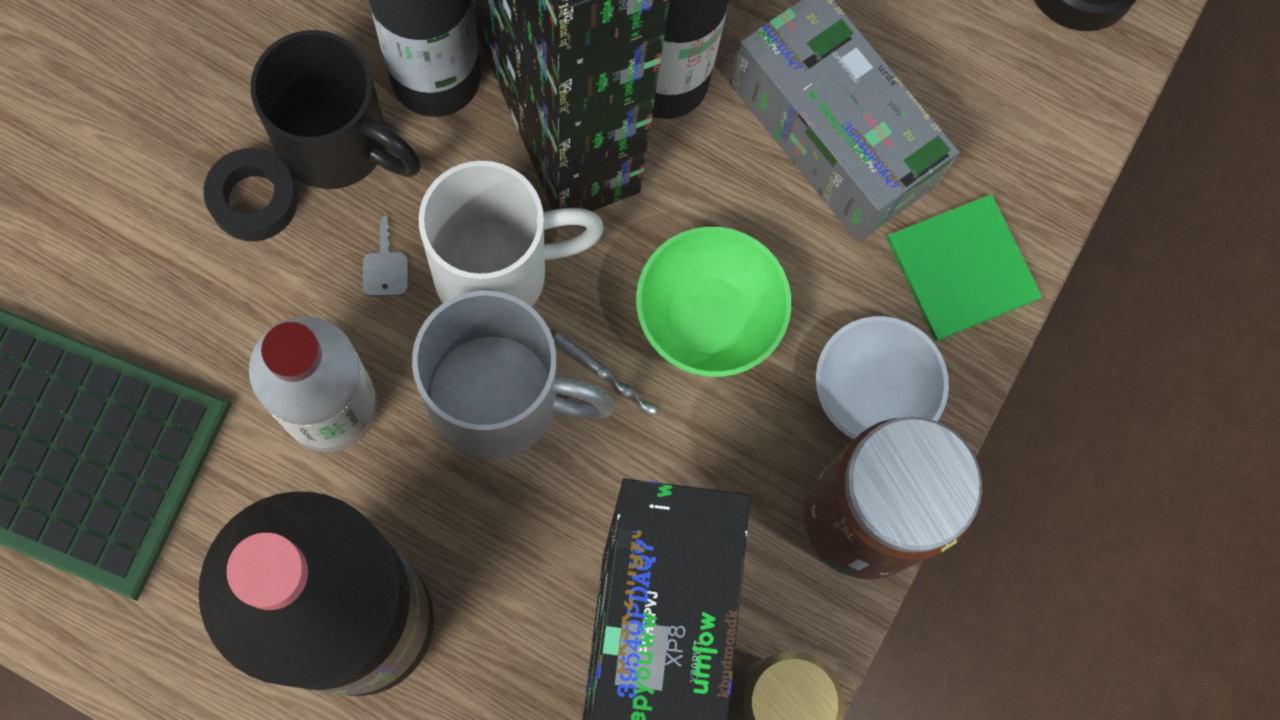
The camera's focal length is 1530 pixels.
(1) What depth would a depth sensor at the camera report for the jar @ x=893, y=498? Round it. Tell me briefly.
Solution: Maybe 32in.
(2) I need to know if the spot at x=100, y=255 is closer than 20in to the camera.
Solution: No.
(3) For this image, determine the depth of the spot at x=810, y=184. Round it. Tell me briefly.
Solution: 39in or so.
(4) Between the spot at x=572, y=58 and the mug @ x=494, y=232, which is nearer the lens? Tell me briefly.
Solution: The spot at x=572, y=58, by the look of it.
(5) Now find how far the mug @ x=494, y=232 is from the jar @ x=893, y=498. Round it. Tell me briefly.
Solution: About 13in apart.
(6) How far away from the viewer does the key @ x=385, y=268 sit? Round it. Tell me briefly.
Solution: Roughly 38in from the viewpoint.
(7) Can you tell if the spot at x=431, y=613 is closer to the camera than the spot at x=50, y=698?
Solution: Yes.
